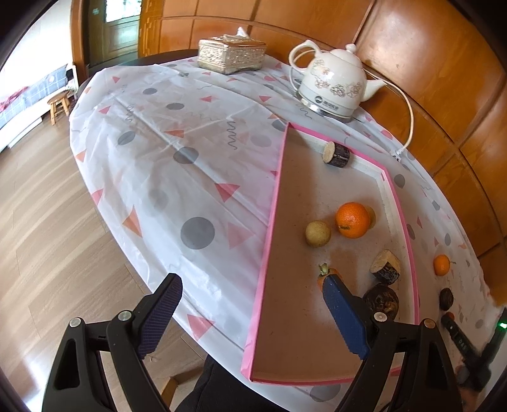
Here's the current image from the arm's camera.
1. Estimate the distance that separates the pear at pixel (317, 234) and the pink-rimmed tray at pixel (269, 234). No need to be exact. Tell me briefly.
5 cm or so.
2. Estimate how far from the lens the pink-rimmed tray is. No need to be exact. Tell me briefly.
Maybe 15 cm.
